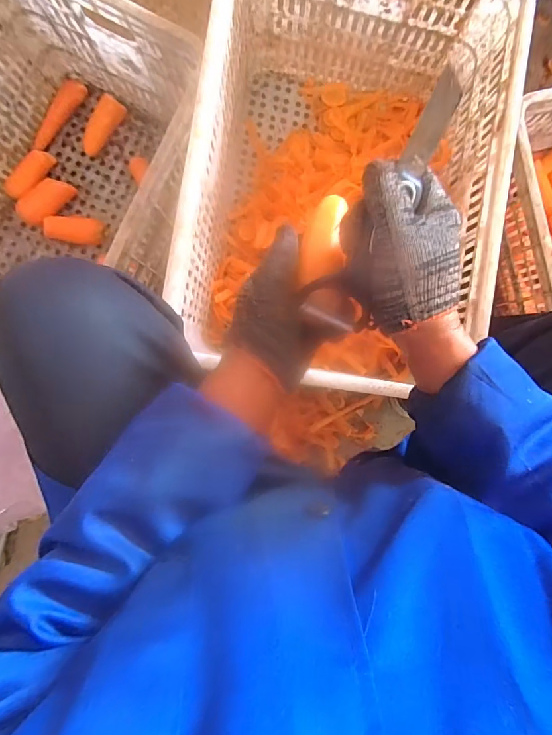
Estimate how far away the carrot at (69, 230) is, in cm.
74.1
